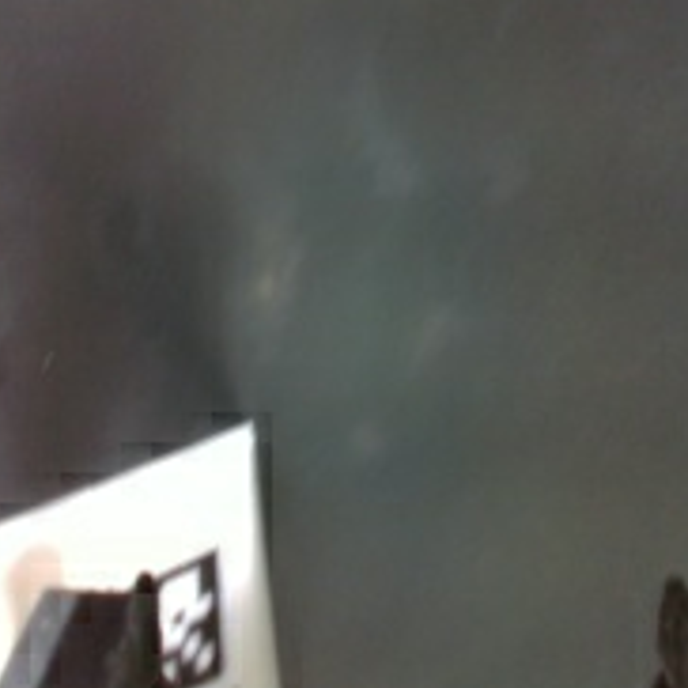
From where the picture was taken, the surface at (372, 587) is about eighteen centimetres away.
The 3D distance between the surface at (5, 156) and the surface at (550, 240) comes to thirteen centimetres.
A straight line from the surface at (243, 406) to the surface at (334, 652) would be six centimetres long.
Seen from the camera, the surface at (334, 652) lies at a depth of nineteen centimetres.
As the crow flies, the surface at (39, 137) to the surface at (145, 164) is two centimetres.
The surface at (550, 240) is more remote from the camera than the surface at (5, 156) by four centimetres.
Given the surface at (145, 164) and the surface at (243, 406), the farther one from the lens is the surface at (243, 406).
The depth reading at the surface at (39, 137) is twelve centimetres.
